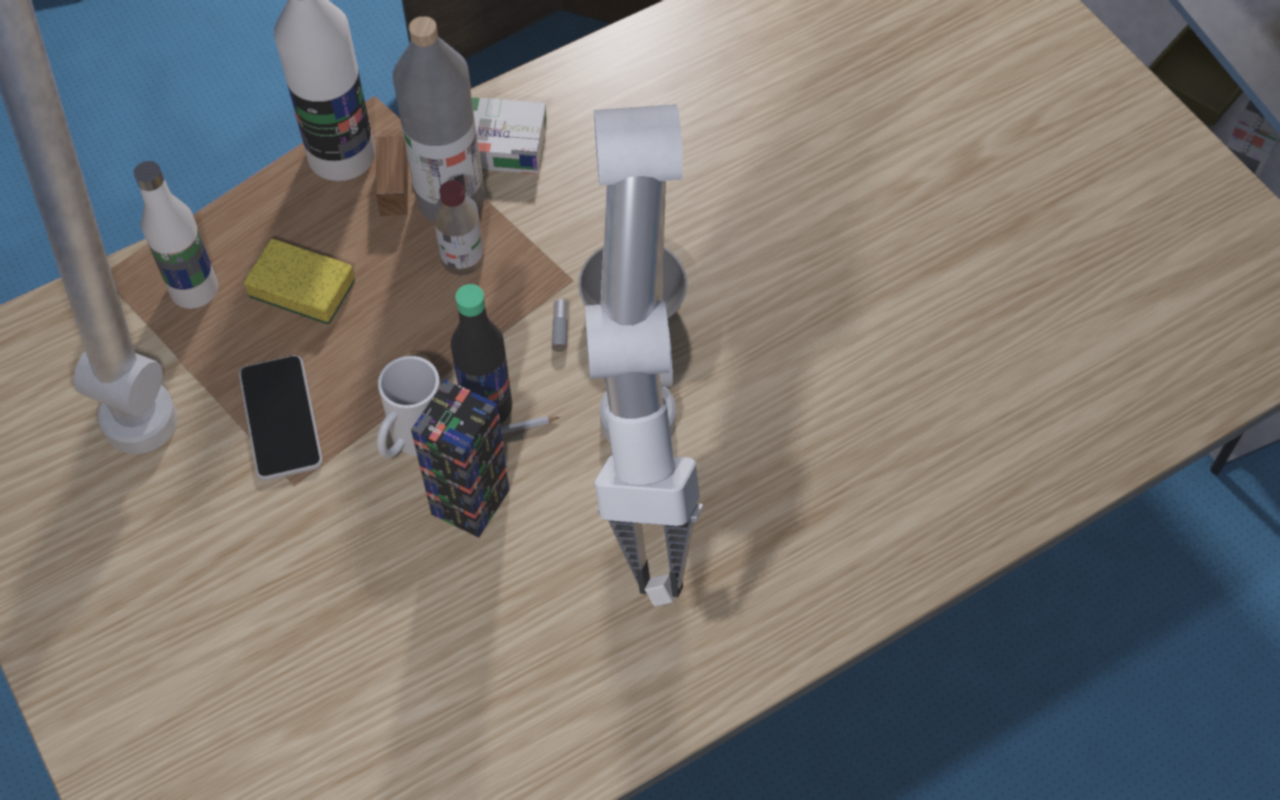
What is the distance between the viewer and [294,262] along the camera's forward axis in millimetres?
2113

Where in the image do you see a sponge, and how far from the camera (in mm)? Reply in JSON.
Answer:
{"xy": [299, 281], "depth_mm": 2098}

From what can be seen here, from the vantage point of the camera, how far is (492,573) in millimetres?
1935

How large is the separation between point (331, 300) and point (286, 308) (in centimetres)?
6.5

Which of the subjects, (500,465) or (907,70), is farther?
(907,70)

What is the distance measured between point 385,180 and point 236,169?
1133 mm

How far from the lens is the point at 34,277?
10.086 ft

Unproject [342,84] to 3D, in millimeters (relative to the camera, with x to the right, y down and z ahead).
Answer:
(-357, -379, 2077)

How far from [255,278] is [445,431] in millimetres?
439

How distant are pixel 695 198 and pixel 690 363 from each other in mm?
248

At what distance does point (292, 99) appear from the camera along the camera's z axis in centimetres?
211.3

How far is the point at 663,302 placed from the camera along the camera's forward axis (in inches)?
62.13

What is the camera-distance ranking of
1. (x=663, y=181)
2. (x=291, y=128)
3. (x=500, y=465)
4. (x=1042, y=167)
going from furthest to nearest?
(x=291, y=128) → (x=1042, y=167) → (x=500, y=465) → (x=663, y=181)

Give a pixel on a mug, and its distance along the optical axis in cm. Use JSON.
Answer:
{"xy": [404, 389], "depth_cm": 200.3}

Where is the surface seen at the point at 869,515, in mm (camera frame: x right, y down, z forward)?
(262, 132, 1970)

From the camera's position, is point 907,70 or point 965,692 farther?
point 965,692

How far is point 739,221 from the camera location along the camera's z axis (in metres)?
2.183

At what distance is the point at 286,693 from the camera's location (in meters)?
1.864

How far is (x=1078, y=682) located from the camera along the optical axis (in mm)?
2674
